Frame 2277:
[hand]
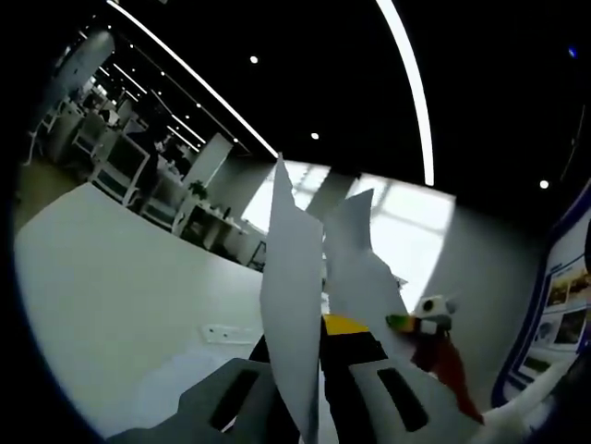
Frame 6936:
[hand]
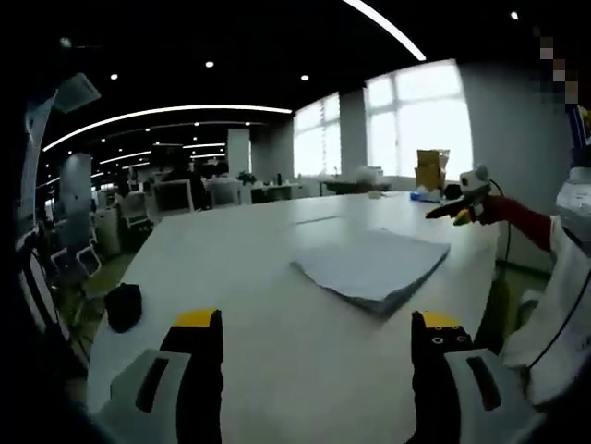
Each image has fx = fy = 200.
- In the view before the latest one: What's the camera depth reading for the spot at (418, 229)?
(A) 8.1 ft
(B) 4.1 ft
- A
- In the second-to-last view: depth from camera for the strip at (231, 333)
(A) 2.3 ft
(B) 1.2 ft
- B
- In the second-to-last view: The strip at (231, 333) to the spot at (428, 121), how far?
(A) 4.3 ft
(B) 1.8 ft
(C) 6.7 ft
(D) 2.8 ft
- C
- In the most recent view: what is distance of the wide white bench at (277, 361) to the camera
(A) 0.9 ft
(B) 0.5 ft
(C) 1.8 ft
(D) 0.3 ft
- B
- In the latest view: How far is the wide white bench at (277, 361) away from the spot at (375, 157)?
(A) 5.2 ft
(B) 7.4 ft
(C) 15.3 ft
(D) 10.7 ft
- D
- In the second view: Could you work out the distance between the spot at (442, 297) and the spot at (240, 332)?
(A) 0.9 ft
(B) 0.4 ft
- A
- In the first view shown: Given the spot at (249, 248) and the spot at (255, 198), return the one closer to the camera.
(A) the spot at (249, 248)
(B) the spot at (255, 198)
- A
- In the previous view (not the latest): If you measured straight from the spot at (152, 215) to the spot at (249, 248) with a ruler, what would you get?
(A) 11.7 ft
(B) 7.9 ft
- B
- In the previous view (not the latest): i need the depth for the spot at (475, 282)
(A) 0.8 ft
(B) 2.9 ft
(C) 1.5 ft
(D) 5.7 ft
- D
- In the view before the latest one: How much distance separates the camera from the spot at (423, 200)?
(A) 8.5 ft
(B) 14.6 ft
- A
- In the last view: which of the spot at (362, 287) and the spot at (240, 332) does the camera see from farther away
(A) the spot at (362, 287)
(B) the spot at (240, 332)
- A
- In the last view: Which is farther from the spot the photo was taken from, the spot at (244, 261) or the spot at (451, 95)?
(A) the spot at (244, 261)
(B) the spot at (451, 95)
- B
